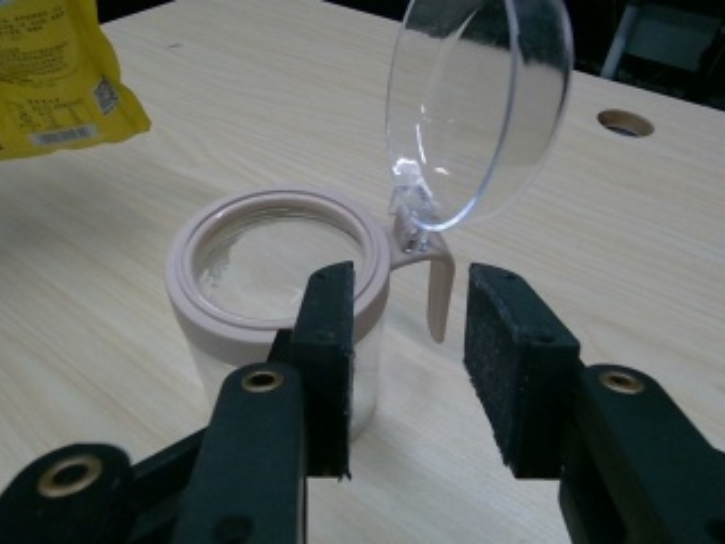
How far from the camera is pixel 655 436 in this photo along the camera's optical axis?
0.058 meters

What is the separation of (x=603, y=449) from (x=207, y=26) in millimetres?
627

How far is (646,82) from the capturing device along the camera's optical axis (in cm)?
153.0

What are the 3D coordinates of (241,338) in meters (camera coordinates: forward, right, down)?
(0.150, -0.037, 0.020)

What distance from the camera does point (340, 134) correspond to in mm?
411

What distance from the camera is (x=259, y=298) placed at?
197 millimetres

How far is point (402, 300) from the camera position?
0.286 metres

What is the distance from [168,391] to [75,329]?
0.069m

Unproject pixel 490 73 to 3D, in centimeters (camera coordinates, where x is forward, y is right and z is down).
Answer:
(16.4, 4.3, -6.7)

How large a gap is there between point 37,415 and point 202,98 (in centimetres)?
31.1

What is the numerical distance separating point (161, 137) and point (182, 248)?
0.264m

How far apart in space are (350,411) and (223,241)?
13.1 cm

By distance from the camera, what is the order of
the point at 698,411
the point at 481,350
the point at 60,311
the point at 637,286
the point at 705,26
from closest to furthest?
the point at 481,350 < the point at 698,411 < the point at 60,311 < the point at 637,286 < the point at 705,26

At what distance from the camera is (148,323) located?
26.9 centimetres

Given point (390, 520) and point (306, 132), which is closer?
point (390, 520)

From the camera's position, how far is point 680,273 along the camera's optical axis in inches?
12.24

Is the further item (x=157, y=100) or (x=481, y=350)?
(x=157, y=100)

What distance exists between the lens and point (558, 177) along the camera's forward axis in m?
0.379

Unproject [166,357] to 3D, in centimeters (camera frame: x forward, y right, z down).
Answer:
(25.4, -10.1, 4.4)

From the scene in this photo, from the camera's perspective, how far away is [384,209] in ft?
1.126

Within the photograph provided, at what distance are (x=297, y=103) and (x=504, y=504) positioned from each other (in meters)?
0.366

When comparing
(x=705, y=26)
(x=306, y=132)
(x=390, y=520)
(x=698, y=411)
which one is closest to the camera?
(x=390, y=520)
